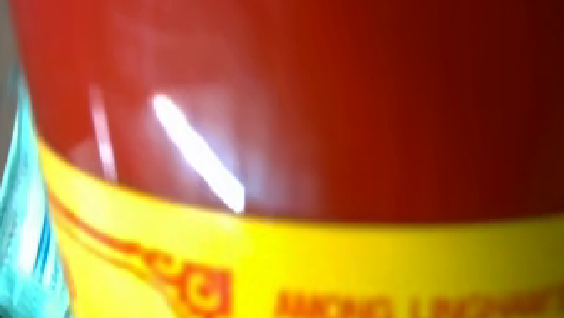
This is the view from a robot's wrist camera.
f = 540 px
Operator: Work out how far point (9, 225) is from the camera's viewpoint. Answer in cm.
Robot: roughly 18.5 centimeters
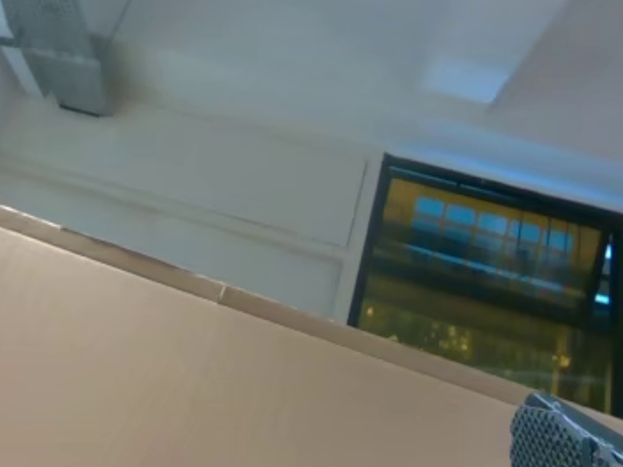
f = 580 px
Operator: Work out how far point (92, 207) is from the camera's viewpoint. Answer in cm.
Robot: roughly 281.8 centimeters
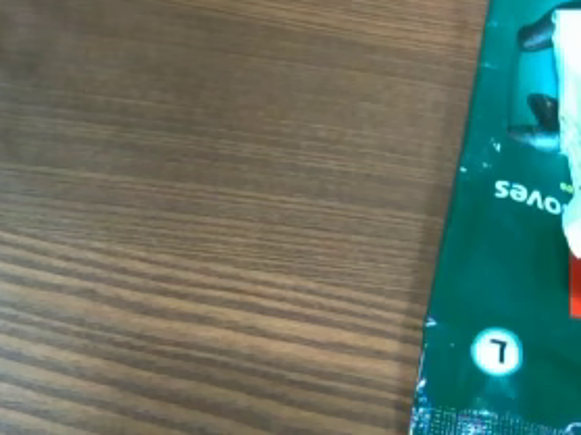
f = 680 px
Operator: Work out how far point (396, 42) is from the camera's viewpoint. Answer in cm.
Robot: roughly 30.2 centimeters
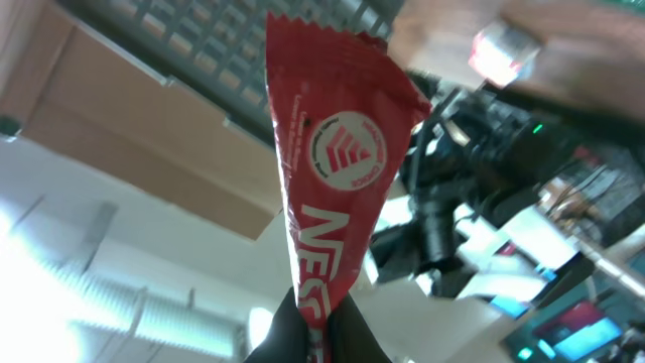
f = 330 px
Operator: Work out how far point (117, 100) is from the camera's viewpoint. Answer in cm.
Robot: roughly 85.4 centimeters
